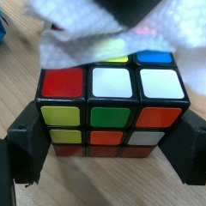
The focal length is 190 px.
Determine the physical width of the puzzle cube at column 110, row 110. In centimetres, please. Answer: Around 5.3 cm
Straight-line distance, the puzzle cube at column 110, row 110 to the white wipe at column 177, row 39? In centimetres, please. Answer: Around 4.5 cm
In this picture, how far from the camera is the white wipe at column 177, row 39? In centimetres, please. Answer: Around 7.9 cm
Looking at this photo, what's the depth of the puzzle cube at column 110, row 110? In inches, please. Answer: Around 2.6 in
